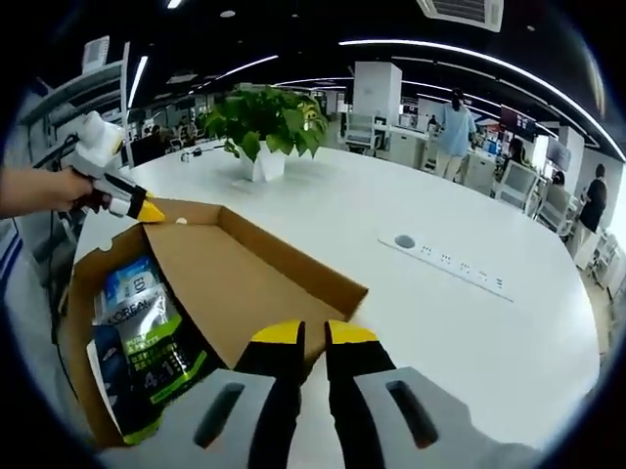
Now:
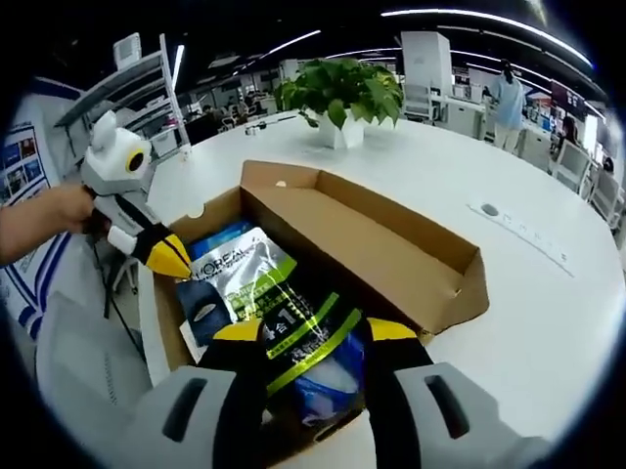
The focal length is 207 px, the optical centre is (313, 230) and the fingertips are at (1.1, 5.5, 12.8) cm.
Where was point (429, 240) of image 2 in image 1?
[317, 283]
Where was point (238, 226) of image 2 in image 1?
[142, 260]
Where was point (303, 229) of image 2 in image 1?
[174, 277]
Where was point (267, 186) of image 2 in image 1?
[166, 223]
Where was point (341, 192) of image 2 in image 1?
[237, 230]
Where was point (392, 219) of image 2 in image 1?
[281, 260]
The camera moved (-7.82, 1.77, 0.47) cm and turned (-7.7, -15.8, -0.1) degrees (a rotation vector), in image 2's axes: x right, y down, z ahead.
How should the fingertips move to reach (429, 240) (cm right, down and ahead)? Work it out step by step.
Match in image 1: (317, 283)
Lens distortion: too large to triangulate
Estimated depth ≈ 23.2 cm
Right of the camera ≈ 14.7 cm
Down from the camera ≈ 1.3 cm
Offset = (right, down, depth) − fingertips = (14.7, 1.3, 23.2) − (1.1, 5.5, 12.8) = (13.6, -4.2, 10.4) cm
Between the fingers? no
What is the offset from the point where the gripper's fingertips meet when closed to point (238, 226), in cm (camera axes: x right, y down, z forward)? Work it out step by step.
Match in image 1: (142, 260)
Lens distortion: too large to triangulate
Estimated depth ≈ 30.0 cm
Right of the camera ≈ -11.5 cm
Down from the camera ≈ -0.7 cm
Offset = (right, down, depth) − fingertips = (-11.5, -0.7, 30.0) − (1.1, 5.5, 12.8) = (-12.6, -6.2, 17.2) cm
Between the fingers? no
